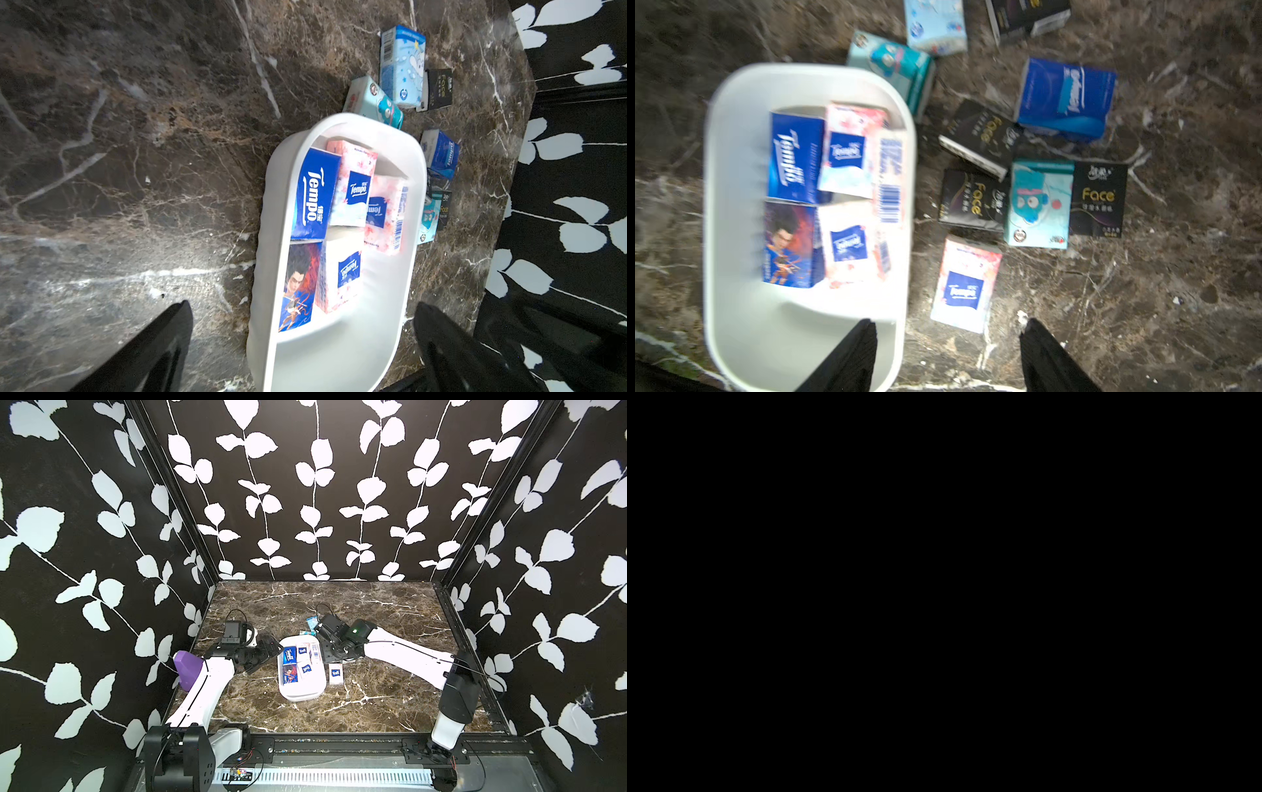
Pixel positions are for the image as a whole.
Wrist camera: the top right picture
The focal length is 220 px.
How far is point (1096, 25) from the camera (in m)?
0.209
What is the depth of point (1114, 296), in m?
0.220
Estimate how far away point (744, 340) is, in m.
0.204
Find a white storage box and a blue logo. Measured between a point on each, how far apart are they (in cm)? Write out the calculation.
White storage box: at (736, 170), depth ≈ 18.7 cm
Blue logo: at (965, 285), depth ≈ 20.1 cm
Gap in the image plane ≈ 21.8 cm
Depth gap = 20.1 - 18.7 = 1.4 cm
Straight-line distance = √(gap in the image plane² + depth gap²) = √(21.8² + 1.4²) = 21.8 cm
